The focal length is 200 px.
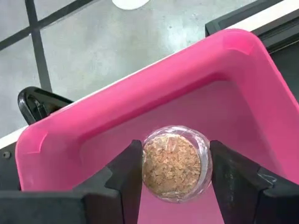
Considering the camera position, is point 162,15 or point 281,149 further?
point 162,15

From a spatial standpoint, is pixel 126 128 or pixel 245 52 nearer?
pixel 245 52

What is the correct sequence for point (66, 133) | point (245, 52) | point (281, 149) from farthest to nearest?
point (66, 133)
point (281, 149)
point (245, 52)

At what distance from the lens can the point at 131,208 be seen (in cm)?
7.7

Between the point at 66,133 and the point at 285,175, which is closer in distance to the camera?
the point at 285,175

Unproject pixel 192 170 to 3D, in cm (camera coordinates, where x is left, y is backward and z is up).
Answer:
(-2.0, -9.2, -2.7)

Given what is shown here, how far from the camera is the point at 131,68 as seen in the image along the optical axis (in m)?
1.170

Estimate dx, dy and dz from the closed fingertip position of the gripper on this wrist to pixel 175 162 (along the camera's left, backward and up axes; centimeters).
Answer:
(0.3, 1.4, -0.4)

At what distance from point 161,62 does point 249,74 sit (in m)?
0.067

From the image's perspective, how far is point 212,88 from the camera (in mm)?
181

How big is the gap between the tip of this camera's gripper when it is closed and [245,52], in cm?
7.7

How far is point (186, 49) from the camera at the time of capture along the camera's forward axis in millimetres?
127

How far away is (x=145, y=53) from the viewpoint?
3.792 feet

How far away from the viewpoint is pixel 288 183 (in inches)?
2.35

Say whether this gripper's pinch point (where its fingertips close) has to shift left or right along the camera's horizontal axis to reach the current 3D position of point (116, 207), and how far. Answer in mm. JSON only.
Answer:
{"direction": "left", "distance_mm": 25}

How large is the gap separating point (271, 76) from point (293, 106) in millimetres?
22

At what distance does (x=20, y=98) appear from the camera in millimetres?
195

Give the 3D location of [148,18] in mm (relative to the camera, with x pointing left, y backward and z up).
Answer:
(8, -1188, 551)

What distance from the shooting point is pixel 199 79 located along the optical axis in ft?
0.567

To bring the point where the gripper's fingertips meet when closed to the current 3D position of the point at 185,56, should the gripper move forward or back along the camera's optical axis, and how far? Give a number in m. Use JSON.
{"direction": "forward", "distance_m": 0.020}

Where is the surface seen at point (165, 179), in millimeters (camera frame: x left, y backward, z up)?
(-8, -95, -32)

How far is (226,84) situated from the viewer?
177mm

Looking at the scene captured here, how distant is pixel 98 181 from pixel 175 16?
1.224 meters

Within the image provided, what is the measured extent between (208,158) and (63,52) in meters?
1.425

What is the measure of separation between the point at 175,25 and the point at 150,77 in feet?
3.616

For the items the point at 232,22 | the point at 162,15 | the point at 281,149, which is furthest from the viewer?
the point at 162,15

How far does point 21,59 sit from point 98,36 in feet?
1.982
